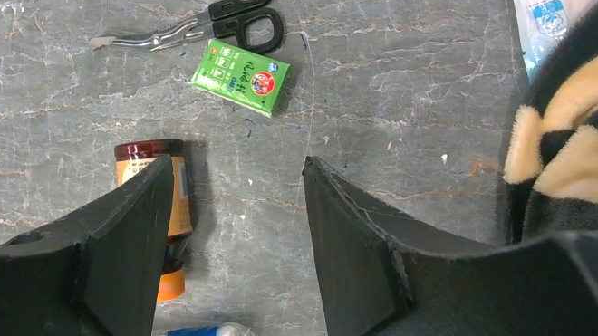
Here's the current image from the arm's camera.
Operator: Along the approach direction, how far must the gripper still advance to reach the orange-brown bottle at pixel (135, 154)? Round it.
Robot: 2 inches.
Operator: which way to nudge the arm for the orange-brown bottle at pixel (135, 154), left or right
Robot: Left.
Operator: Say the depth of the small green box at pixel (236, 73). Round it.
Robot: 10 inches.
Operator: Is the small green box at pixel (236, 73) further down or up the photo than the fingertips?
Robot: Up.
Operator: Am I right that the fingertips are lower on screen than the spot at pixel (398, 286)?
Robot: No.
